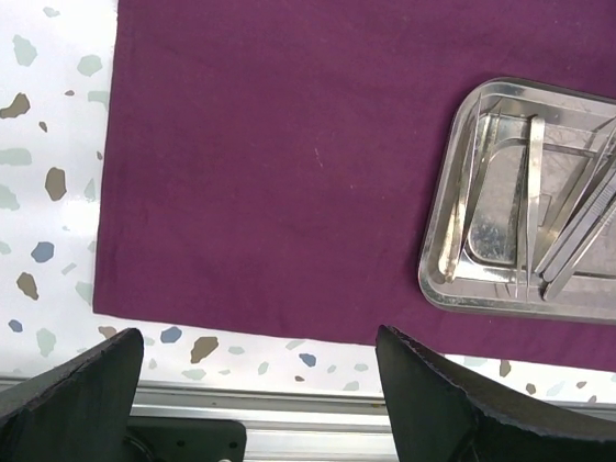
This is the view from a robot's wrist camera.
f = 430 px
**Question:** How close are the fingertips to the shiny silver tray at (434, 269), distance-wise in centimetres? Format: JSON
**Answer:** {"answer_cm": 20.4}

